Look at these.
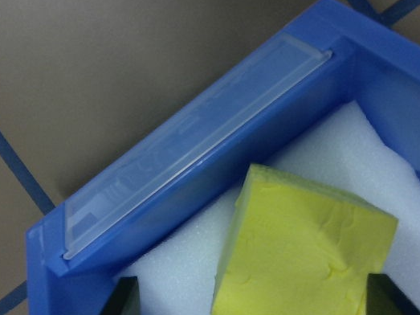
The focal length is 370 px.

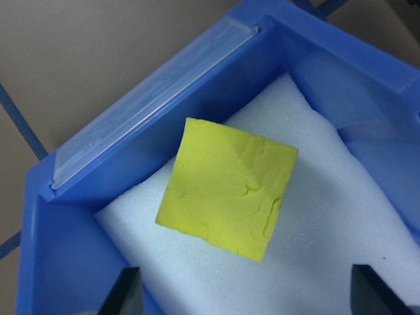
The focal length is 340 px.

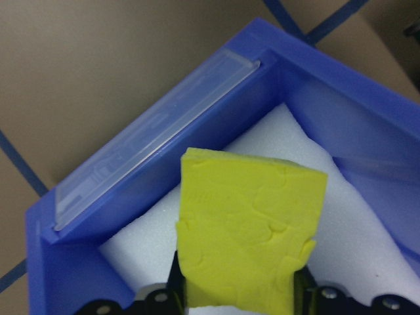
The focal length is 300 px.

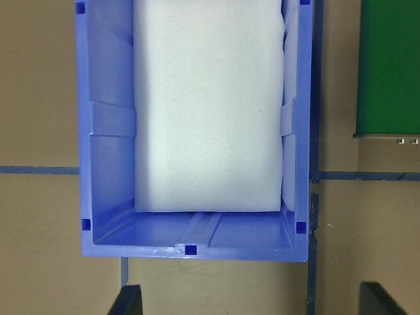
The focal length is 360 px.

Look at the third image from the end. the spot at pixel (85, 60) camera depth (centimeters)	28
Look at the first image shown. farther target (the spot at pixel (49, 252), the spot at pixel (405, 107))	spot at pixel (49, 252)
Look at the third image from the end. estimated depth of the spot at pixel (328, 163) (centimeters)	23
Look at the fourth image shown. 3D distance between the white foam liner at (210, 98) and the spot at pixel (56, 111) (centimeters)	21
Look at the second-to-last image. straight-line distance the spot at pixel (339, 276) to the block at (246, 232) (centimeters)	13
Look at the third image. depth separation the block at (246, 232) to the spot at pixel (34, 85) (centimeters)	12
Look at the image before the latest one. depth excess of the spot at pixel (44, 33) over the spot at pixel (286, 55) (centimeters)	8
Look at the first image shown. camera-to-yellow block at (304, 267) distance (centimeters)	15
